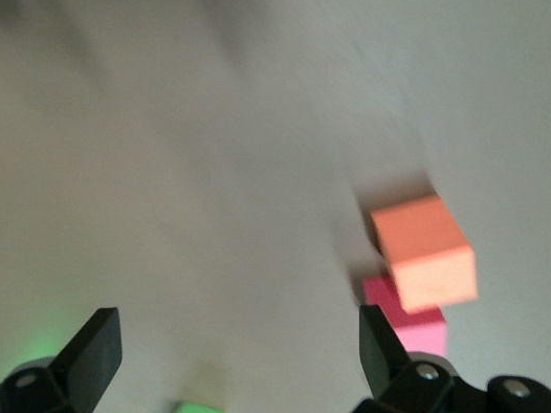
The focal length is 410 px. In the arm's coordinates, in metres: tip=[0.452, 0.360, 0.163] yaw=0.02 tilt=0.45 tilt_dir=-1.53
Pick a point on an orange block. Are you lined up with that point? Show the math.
Orange block: pixel (428, 255)
Going straight down, the gripper lands at: (247, 124)
Offset right in the picture ≈ 0.134 m
Offset up in the picture ≈ -0.085 m
Picture right, in the arm's axes = (cos(yaw), sin(yaw)) = (cos(0.02), sin(0.02)) = (1.000, 0.020)
Picture up, in the arm's axes = (-sin(yaw), cos(yaw)) = (-0.020, 1.000)
Move = offset right × picture right + offset up × picture up = 0.134 × (1.000, 0.020) + (-0.085) × (-0.020, 1.000) = (0.136, -0.082) m
New position = tip + move = (0.452, 0.360) + (0.136, -0.082) = (0.588, 0.278) m
Length of the move = √(0.136² + (-0.082)²) = 0.159 m
Lined up (within 0.02 m)? 0.159 ≥ 0.02, so no
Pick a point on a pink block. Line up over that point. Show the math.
Pink block: pixel (422, 331)
Going straight down, the gripper lands at: (247, 124)
Offset right in the picture ≈ 0.148 m
Offset up in the picture ≈ -0.177 m
Picture right, in the arm's axes = (cos(yaw), sin(yaw)) = (cos(0.02), sin(0.02)) = (1.000, 0.020)
Picture up, in the arm's axes = (-sin(yaw), cos(yaw)) = (-0.020, 1.000)
Move = offset right × picture right + offset up × picture up = 0.148 × (1.000, 0.020) + (-0.177) × (-0.020, 1.000) = (0.152, -0.174) m
New position = tip + move = (0.452, 0.360) + (0.152, -0.174) = (0.604, 0.186) m
Length of the move = √(0.152² + (-0.174)²) = 0.231 m
Lined up before moving (within 0.02 m)? 0.231 ≥ 0.02, so no
